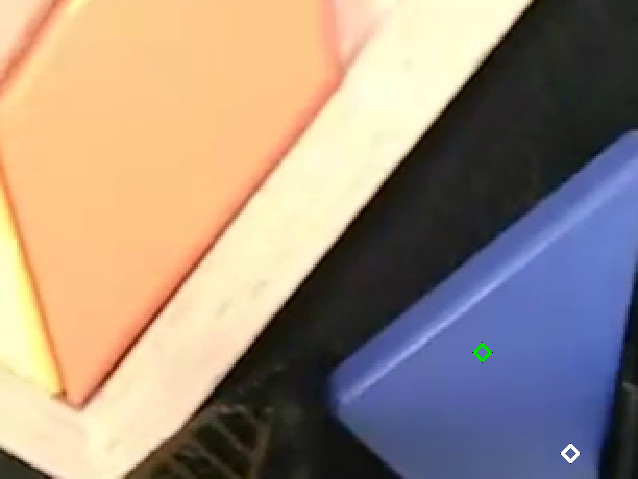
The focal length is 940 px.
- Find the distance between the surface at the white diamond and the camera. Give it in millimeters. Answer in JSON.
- {"result_mm": 117}
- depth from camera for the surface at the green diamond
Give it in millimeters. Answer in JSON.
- {"result_mm": 111}
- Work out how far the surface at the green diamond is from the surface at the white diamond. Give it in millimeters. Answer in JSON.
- {"result_mm": 20}
